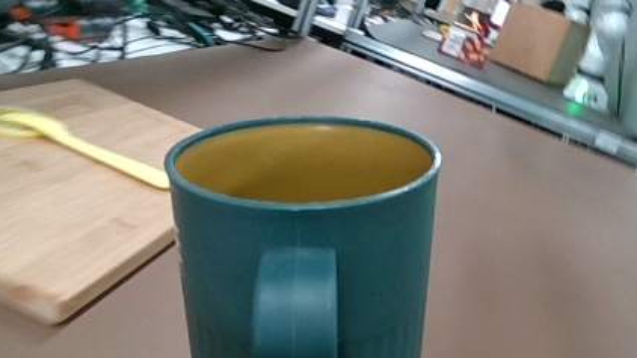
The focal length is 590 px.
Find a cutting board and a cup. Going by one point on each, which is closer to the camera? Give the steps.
Cutting board: at (47, 222), depth ~ 37.5 cm
Cup: at (305, 213), depth ~ 12.9 cm
Depths: 12.9 < 37.5
Closer: cup
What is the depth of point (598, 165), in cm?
132.5
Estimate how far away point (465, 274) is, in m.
0.56
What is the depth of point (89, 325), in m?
0.33
